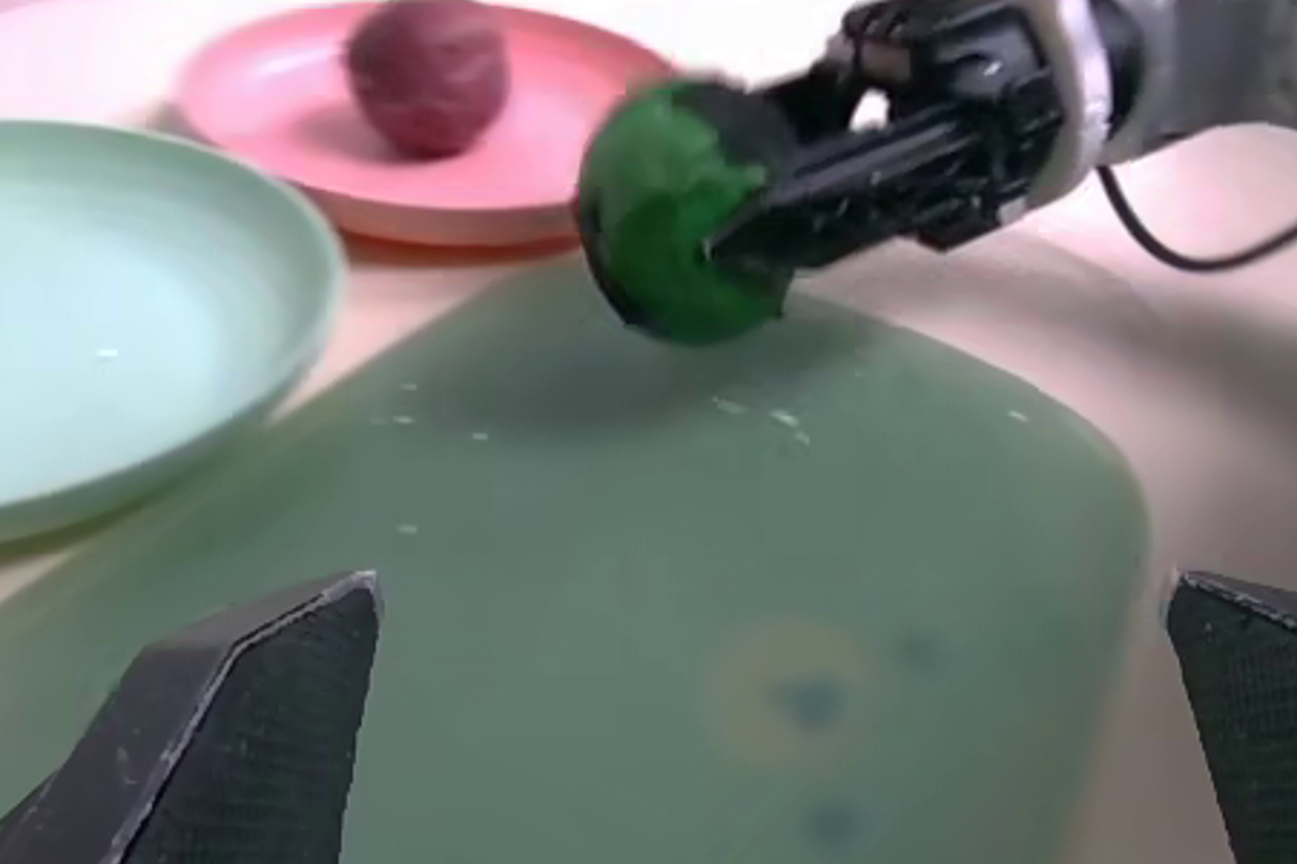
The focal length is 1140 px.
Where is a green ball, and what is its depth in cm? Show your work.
Pixel: (687, 147)
Edge pixels: (682, 343), (687, 81)
Size in pixels = √((687 − 682)² + (343 − 81)²) = 262 px
Real size ≈ 6.2 cm
Distance = focal length × real size ÷ size in pixels = 1140 × 6.2 ÷ 262 = 27.0 cm
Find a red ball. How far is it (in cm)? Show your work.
Pixel: (426, 61)
Edge pixels: (355, 94), (505, 56)
Size in pixels = √((505 − 355)² + (94 − 56)²) = 155 px
Real size ≈ 5.5 cm
Distance = focal length × real size ÷ size in pixels = 1140 × 5.5 ÷ 155 = 40.5 cm
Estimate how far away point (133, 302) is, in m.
0.324
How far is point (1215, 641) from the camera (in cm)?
9.4
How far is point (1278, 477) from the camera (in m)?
0.326
